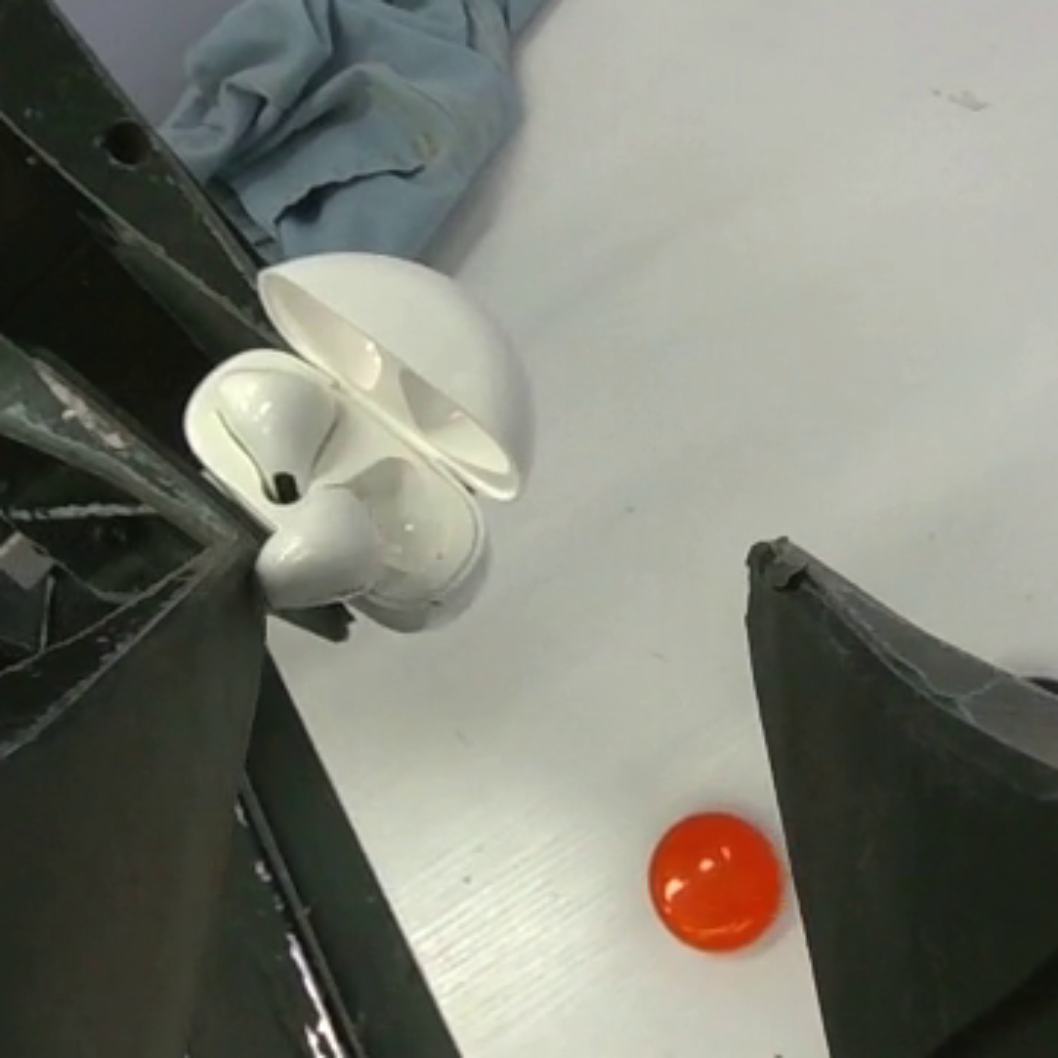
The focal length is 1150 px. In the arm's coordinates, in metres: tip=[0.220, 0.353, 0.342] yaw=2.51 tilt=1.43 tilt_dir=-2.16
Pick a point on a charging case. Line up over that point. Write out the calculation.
Charging case: pixel (432, 388)
Where the gripper would land: (758, 908)
Offset right in the picture: about -0.005 m
Offset up in the picture: about 0.019 m
Picture right, in the arm's axes = (cos(yaw), sin(yaw)) = (cos(2.51), sin(2.51)) = (-0.807, 0.590)
Picture up, in the arm's axes = (-sin(yaw), cos(yaw)) = (-0.590, -0.807)
Move = offset right * picture right + offset up * picture up = -0.005 * (-0.807, 0.590) + 0.019 * (-0.590, -0.807) = (-0.007, -0.018) m
Goal = tip + move = (0.220, 0.353) + (-0.007, -0.018) = (0.213, 0.335) m
Length of the move = sqrt((-0.007)^2 + (-0.018)^2) = 0.019 m
Lined up before moving (within 0.02 m)? 0.019 < 0.02, so yes
